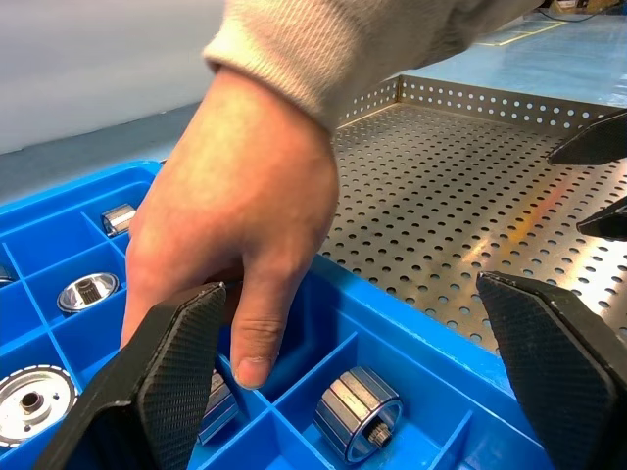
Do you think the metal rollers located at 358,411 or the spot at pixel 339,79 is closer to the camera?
The spot at pixel 339,79 sits closer.
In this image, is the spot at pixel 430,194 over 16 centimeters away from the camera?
yes
